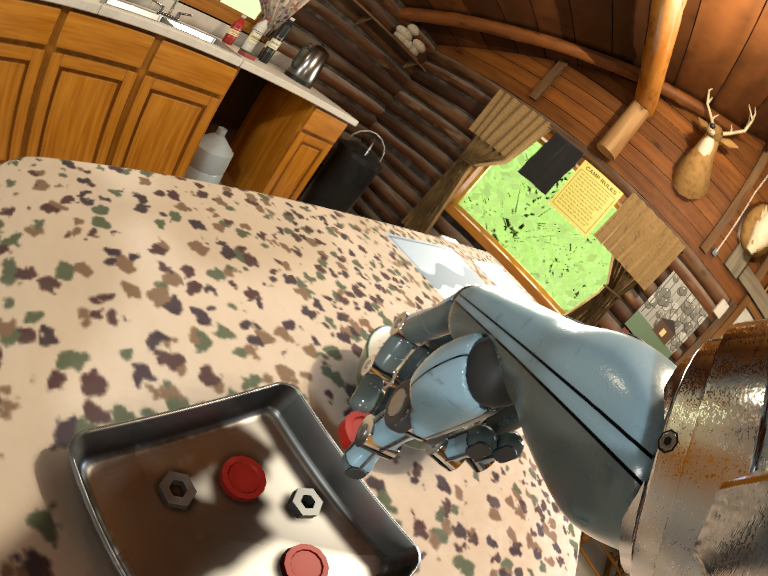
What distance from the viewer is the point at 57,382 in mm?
143

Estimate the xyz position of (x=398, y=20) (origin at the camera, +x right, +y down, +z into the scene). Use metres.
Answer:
(0.123, -2.278, 2.270)

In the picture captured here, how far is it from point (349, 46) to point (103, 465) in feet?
9.620

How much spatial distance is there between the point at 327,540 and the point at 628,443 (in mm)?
228

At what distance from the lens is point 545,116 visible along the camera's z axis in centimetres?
228.7

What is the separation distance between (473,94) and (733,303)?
2.713m

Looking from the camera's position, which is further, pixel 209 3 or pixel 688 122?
pixel 688 122

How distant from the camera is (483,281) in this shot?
1.153 m

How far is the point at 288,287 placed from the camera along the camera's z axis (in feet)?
1.321

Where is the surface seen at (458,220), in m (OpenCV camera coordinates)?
(0.601, -0.545, 2.665)

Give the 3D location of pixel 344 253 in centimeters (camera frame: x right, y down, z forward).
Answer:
(-6.8, -5.9, 58.1)

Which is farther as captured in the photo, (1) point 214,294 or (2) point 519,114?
(2) point 519,114

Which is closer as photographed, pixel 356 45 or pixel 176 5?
pixel 176 5

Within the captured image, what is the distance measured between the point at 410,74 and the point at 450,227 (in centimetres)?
162.7

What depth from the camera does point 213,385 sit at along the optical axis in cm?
23.7

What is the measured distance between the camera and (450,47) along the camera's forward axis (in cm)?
266.0

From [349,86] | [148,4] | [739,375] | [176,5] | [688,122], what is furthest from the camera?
[349,86]

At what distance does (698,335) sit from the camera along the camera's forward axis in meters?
1.699

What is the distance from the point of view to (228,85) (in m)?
1.286

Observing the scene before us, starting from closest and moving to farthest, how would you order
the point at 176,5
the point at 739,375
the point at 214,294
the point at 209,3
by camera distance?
the point at 739,375
the point at 214,294
the point at 176,5
the point at 209,3

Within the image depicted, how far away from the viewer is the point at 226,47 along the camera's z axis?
4.278ft

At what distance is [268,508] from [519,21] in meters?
2.927

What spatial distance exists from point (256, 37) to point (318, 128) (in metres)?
0.736
